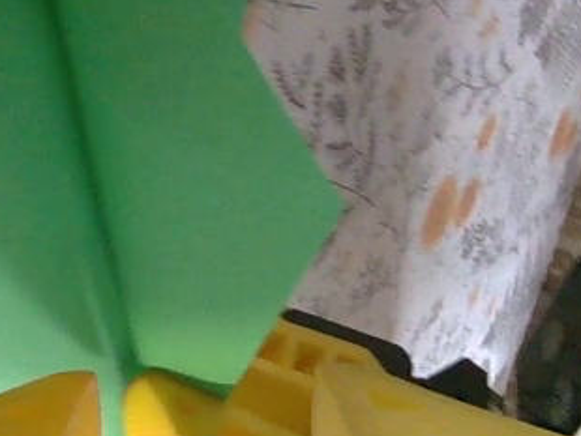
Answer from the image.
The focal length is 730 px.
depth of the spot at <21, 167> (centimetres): 13.3
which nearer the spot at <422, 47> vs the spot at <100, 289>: spot at <100, 289>
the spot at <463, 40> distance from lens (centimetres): 31.8
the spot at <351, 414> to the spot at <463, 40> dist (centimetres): 26.6
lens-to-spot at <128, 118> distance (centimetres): 13.3
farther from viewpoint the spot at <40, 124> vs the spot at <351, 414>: spot at <40, 124>
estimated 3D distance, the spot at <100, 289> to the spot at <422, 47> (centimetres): 17.3
